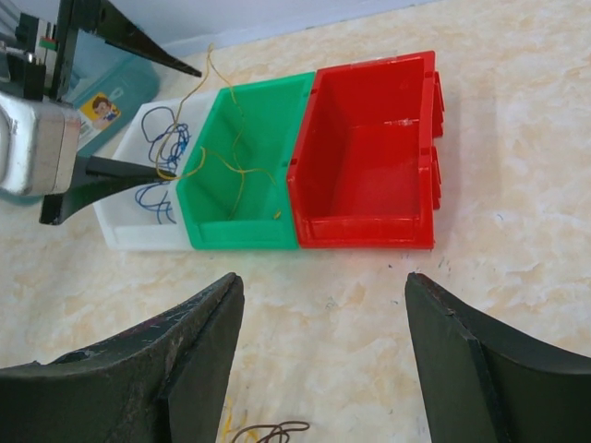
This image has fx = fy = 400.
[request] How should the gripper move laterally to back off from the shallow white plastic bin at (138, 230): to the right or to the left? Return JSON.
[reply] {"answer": "right"}
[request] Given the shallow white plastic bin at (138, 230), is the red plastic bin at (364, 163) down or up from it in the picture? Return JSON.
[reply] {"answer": "up"}
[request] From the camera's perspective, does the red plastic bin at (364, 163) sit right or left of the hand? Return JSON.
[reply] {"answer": "right"}
